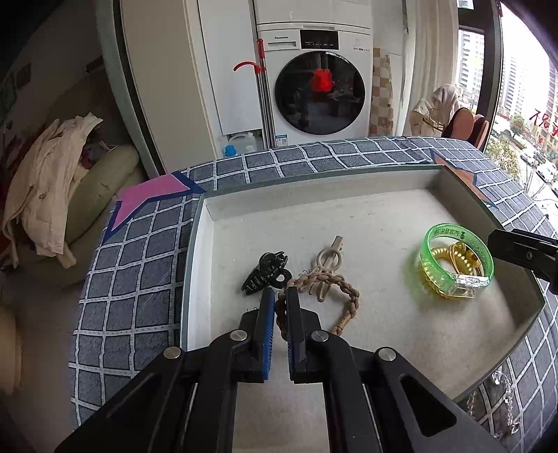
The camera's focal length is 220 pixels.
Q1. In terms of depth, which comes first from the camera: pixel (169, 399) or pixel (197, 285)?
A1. Pixel (169, 399).

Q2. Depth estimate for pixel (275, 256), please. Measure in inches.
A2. 6.2 inches.

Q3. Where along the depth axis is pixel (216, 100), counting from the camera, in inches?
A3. 36.1 inches.

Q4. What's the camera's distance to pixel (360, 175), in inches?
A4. 8.0 inches.

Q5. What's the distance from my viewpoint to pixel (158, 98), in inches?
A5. 23.7 inches.

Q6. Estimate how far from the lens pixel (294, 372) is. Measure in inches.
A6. 2.4 inches.

